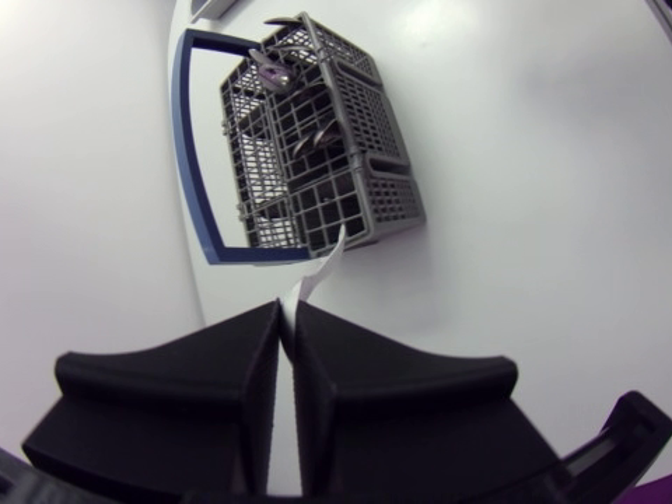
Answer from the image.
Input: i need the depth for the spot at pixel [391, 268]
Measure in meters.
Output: 0.356 m
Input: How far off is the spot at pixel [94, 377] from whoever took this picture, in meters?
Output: 0.034 m
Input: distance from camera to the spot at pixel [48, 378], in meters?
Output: 0.363 m
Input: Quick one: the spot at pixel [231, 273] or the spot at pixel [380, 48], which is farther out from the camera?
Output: The spot at pixel [231, 273]
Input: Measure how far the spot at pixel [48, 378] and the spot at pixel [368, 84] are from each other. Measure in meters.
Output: 0.696 m
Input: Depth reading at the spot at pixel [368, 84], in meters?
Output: 0.309 m
